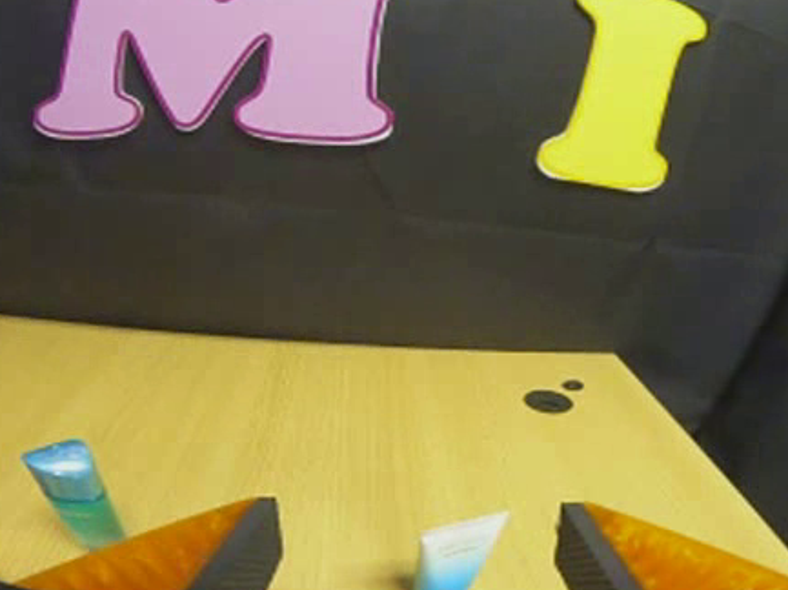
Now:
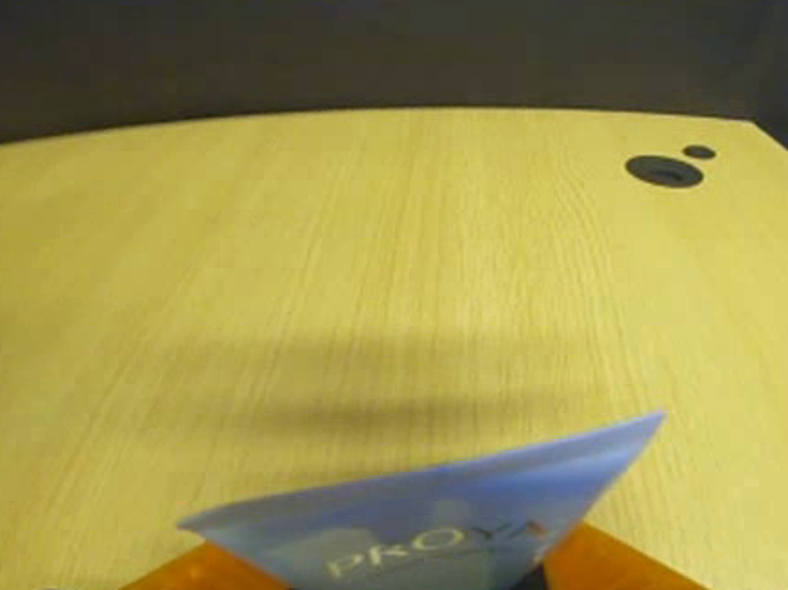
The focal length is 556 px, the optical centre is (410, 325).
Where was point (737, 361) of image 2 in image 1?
hidden
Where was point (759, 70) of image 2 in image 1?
[624, 315]
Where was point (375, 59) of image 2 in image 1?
[361, 315]
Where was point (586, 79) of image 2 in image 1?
[500, 332]
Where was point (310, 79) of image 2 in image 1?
[313, 324]
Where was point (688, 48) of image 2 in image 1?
[574, 306]
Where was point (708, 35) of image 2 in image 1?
[590, 296]
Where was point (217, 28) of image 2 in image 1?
[255, 277]
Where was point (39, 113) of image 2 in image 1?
[93, 303]
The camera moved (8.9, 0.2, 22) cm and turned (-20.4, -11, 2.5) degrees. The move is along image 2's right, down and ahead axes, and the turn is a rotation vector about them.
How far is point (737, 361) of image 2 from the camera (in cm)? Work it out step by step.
Match in image 1: hidden, so can't triangulate
Depth by eye ≈ 20.8 cm
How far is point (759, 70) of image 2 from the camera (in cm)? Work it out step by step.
Match in image 1: (624, 315)
Lens distortion: too large to triangulate
Depth by eye ≈ 37.3 cm
